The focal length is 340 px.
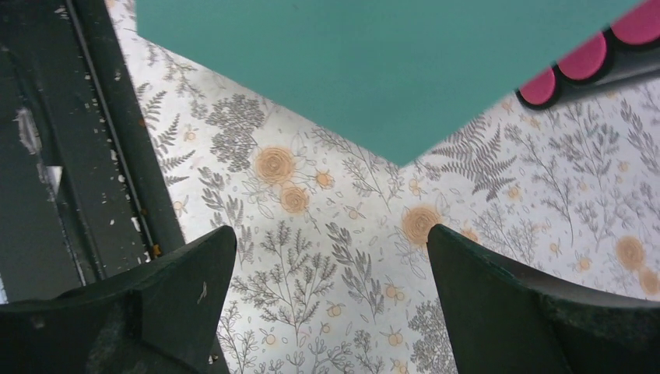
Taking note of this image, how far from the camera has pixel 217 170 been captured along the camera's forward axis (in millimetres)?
346

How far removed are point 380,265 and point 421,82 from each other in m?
0.199

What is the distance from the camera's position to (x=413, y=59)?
0.207 metres

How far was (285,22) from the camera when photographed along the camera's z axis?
204 millimetres

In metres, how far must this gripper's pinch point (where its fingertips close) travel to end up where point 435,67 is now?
0.129

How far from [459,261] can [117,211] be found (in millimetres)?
328

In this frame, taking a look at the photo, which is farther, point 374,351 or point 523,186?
point 523,186

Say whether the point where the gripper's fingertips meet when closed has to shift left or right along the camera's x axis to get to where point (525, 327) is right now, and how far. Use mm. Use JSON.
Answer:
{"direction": "right", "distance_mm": 44}

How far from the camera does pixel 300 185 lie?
356mm

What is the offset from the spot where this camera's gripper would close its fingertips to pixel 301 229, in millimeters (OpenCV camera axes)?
(-32, 21, 199)

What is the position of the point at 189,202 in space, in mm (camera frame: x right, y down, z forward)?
(-144, 12, 336)

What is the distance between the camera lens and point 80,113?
1.098ft

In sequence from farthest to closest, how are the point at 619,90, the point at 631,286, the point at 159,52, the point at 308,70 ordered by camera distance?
the point at 619,90
the point at 631,286
the point at 159,52
the point at 308,70

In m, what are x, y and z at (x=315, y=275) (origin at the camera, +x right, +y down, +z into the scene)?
(-0.018, 0.086, 0.342)

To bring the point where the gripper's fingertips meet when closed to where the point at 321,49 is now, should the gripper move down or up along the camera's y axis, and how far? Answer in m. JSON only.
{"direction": "up", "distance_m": 0.109}

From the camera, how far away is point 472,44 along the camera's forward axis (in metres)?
0.190

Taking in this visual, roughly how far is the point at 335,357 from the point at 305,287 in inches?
2.91

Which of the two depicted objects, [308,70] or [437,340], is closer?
[308,70]

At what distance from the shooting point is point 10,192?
31.0 cm

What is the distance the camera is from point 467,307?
10.6cm

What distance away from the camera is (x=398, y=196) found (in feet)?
1.214

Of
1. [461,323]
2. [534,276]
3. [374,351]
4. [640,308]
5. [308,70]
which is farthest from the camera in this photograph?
[374,351]

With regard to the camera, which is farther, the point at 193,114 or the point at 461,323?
the point at 193,114

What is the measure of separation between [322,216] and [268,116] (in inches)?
4.83

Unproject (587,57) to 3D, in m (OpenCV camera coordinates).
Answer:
(0.244, -0.128, 0.320)

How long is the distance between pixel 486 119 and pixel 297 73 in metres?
0.269
